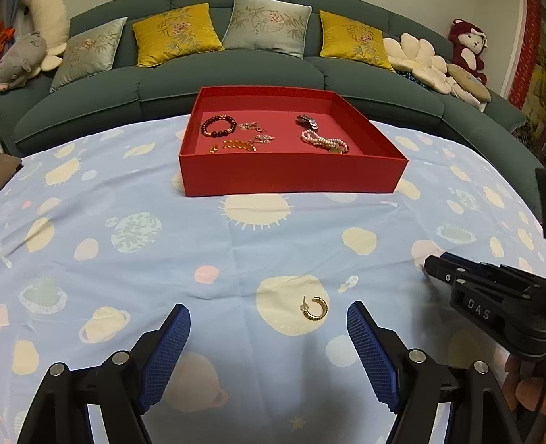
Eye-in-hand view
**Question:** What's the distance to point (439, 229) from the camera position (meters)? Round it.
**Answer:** 0.24 m

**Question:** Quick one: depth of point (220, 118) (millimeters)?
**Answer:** 371 mm

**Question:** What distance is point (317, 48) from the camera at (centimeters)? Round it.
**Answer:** 109 cm

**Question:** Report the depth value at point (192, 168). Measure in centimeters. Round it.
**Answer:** 21 cm

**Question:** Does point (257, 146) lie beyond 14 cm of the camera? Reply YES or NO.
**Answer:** YES

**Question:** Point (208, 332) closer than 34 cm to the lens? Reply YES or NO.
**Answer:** YES

